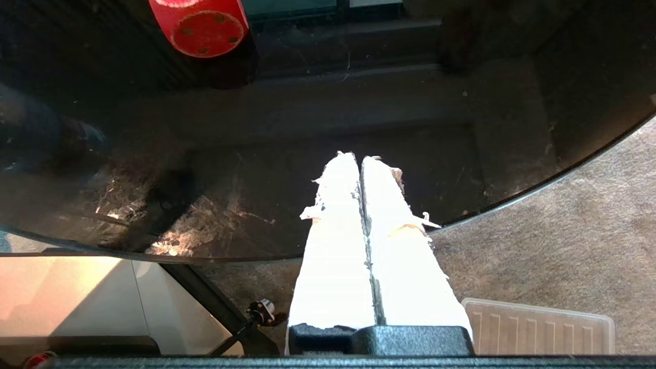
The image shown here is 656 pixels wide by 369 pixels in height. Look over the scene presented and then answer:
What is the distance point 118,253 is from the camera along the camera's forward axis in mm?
209

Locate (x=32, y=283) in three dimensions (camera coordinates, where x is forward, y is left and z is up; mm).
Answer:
(387, 346, -116)

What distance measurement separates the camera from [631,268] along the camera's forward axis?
24.09 inches

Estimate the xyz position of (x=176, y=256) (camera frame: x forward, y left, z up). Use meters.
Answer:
(0.209, 0.096, -0.045)

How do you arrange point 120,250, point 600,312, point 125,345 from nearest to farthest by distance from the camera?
point 120,250 < point 125,345 < point 600,312

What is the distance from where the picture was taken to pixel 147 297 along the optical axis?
37.9cm

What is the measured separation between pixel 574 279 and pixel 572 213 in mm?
124

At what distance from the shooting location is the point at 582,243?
621 mm

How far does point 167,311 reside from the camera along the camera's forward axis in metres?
0.38

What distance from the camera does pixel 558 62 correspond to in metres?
0.23

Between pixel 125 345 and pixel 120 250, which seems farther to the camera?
pixel 125 345

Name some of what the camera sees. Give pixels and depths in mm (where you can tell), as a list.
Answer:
- round black table (359, 102)
- flat ribbed translucent lid (538, 326): 597 mm

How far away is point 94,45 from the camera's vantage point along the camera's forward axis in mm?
235

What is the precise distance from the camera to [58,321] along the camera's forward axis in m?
0.38

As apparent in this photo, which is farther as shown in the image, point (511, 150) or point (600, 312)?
point (600, 312)

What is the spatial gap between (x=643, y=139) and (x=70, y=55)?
911 millimetres

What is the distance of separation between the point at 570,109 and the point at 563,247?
51.5cm

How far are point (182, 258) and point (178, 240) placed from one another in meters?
0.01
